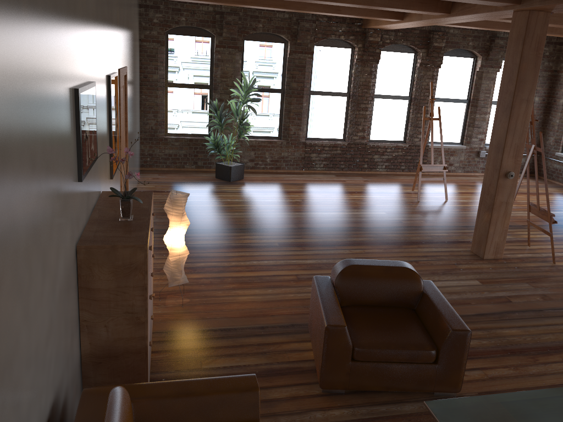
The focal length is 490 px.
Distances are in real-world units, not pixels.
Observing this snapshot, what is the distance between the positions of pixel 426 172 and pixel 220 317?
802cm

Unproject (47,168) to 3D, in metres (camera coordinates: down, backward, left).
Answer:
(-0.09, -2.15, 1.03)

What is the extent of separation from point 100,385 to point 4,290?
1790 millimetres

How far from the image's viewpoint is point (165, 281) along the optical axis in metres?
5.12

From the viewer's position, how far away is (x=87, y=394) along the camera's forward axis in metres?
2.32

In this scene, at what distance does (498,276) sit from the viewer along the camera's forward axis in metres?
5.85

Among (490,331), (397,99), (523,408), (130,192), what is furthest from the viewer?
(397,99)

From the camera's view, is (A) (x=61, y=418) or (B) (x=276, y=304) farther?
(B) (x=276, y=304)

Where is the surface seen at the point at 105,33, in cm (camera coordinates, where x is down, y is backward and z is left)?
(-131, -411, 149)

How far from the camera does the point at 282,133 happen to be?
10388 millimetres

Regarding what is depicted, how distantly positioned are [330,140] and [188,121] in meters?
3.09

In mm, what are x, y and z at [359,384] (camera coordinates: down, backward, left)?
(1427, -3536, -569)

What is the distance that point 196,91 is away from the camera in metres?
9.85

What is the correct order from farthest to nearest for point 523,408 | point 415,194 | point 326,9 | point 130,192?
point 415,194 → point 326,9 → point 130,192 → point 523,408

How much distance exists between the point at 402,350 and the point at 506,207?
3512 mm

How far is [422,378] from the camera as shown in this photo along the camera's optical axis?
140 inches

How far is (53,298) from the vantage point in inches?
89.5

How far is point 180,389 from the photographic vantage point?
2653mm

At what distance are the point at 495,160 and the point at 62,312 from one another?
5359 millimetres

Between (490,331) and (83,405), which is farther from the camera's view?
(490,331)

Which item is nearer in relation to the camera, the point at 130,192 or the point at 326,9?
the point at 130,192

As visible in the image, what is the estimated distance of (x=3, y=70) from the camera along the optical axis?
1560 mm

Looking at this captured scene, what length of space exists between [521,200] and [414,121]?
9.26 feet
